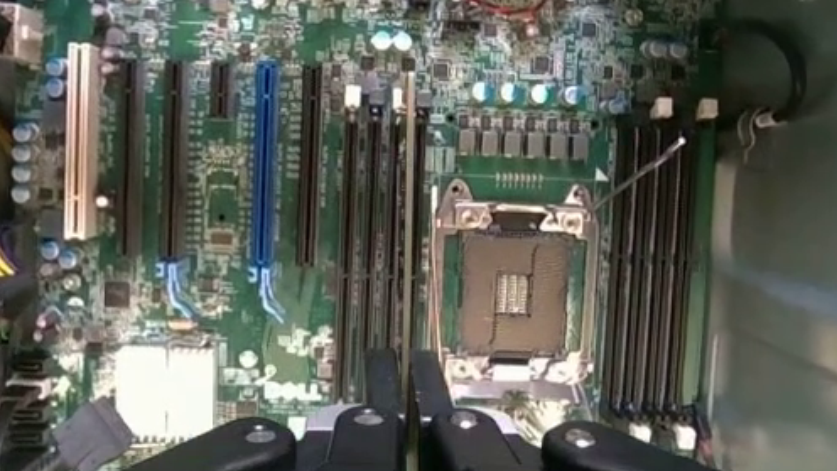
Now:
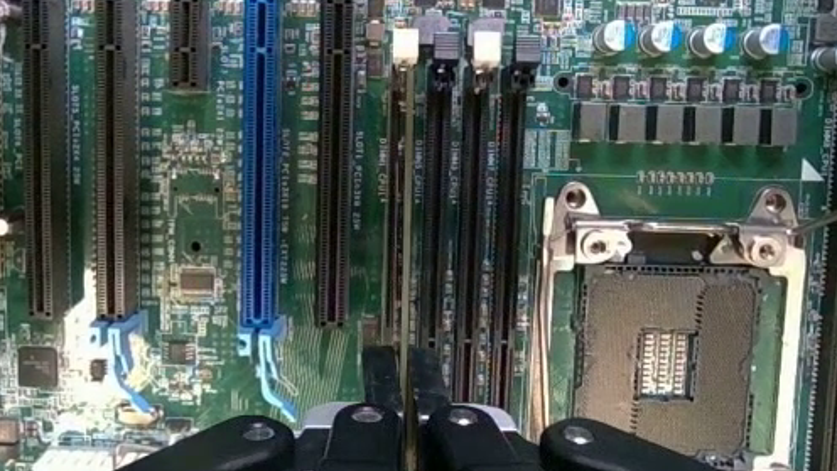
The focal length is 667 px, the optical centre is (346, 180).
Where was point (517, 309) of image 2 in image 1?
[421, 258]
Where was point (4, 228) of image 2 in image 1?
[104, 202]
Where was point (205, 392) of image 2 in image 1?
[224, 311]
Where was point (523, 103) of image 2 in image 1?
[425, 131]
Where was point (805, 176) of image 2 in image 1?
[598, 178]
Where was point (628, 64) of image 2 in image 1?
[489, 108]
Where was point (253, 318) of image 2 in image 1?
[258, 260]
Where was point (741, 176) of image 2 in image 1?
[559, 177]
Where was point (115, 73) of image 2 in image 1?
[176, 108]
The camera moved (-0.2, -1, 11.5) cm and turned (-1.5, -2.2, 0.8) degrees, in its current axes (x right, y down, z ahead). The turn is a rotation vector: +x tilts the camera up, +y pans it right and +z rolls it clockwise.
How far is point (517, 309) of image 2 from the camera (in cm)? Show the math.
Match in image 1: (421, 258)
Lens distortion: small
Corrected for the turn = (421, 258) rotated by (1.5, 2.2, -0.8) degrees = (448, 239)
Shift in y = 239 - 309 = -70 px
Pixels from centre = 239 - 180 = 59 px
Depth = (focal length * move down - pixels from centre * move ahead) / shift = (667 * (-1) - 59 * 11.5) / (-70) = (-667 - 678.5) / (-70) = -1345.5 / (-70) = 19.2 cm
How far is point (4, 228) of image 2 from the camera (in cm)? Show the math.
Match in image 1: (104, 202)
Lens distortion: small
Corrected for the turn = (104, 202) rotated by (1.5, 2.2, -0.8) degrees = (133, 188)
Shift in x = 133 - 4 = 129 px
Pixels from centre = 133 - 346 = -213 px
Depth = (focal length * move right - pixels from centre * move ahead) / shift = (667 * (-0.2) - (-213) * 11.5) / 129 = (-133.4 - (-2449.5)) / 129 = 2316.1 / 129 = 18.0 cm
